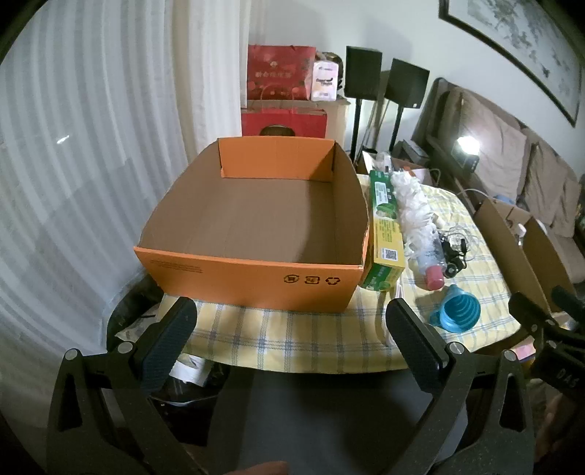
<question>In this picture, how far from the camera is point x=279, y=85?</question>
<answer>Roughly 63.7 cm.</answer>
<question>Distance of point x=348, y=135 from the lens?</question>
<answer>108.6 cm from the camera.</answer>
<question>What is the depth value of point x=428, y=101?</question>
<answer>Depth: 90.5 cm.</answer>
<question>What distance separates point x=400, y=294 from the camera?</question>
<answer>27.4 cm from the camera.</answer>
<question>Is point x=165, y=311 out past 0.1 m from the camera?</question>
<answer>yes</answer>
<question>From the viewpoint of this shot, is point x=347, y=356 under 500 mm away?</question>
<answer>yes</answer>
